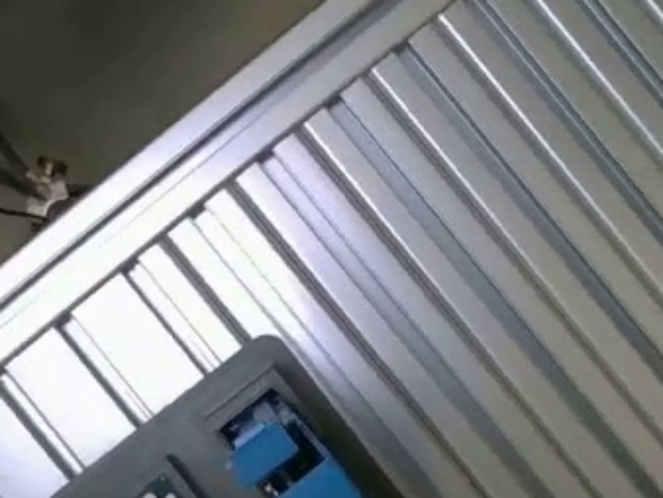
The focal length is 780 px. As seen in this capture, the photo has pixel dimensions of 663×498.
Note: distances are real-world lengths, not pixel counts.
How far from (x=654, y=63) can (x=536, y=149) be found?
2.64 inches

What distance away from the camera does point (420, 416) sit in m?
0.352

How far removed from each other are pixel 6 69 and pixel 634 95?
3.426 ft

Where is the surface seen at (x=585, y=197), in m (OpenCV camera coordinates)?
(0.115, -0.023, 0.370)

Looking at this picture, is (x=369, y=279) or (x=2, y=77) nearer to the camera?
(x=369, y=279)

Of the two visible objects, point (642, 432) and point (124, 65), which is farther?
point (124, 65)

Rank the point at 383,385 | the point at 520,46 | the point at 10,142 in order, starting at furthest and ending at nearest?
the point at 10,142
the point at 520,46
the point at 383,385

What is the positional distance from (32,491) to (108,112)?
3.057 ft

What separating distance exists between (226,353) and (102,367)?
0.057m

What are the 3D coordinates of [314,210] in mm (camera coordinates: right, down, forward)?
(-8, -17, 359)

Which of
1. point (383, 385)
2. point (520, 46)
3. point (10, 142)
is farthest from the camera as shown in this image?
point (10, 142)

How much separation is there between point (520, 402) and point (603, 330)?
0.050m

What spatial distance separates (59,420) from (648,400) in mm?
268

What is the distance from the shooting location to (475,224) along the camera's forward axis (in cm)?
36.4

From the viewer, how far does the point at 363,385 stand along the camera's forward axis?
0.349 meters

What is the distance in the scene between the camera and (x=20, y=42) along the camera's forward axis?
1184 millimetres

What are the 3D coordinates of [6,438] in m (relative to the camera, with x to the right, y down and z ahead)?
(-0.148, 0.086, 0.332)

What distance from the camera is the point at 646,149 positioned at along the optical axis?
1.239ft

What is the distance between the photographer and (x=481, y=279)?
14.29 inches

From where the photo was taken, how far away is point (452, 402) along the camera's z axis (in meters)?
0.353

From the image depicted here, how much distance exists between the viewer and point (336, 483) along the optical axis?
18.8cm

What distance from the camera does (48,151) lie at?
1.167 meters

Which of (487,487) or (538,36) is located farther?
(538,36)
